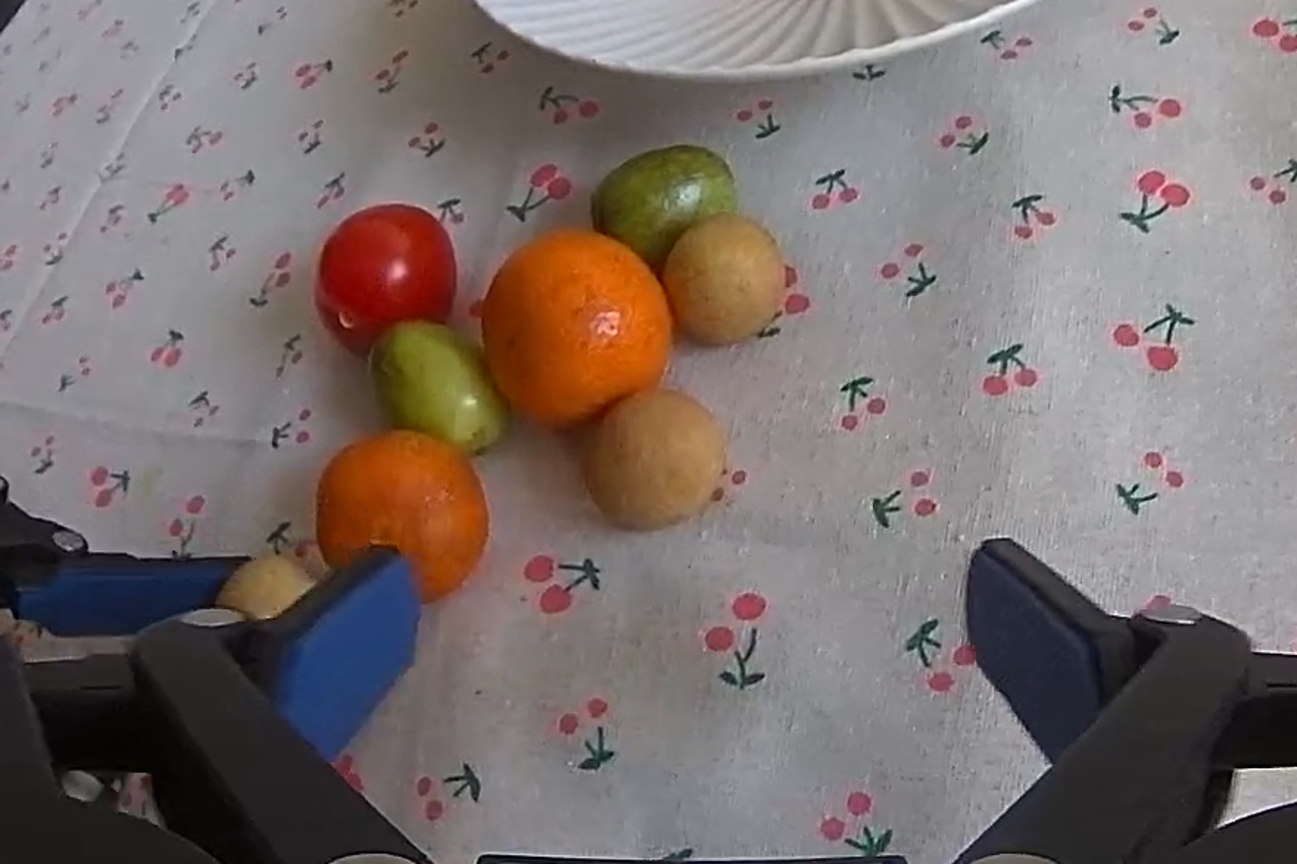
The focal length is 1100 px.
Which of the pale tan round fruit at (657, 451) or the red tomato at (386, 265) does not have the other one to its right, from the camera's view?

the pale tan round fruit

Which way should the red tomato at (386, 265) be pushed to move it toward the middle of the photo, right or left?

right

